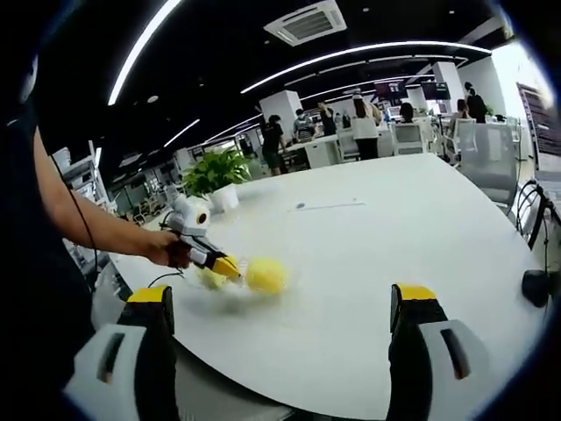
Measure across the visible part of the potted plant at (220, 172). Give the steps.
Physical size ≈ 28.4 cm
Opposite edges: (206, 196), (235, 149)
Size in pixels = √((235 - 206)² + (196 - 149)²) = 55 px
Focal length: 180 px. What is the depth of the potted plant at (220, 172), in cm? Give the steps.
Distance = focal length × physical size / size in pixels = 180 × 28.4 / 55 = 92.9 cm
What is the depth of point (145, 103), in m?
2.498
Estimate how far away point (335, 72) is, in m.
4.369
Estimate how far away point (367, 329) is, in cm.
20.6
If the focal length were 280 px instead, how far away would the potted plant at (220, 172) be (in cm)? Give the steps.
Distance = focal length × physical size / size in pixels = 280 × 28.4 / 55 = 144.6 cm
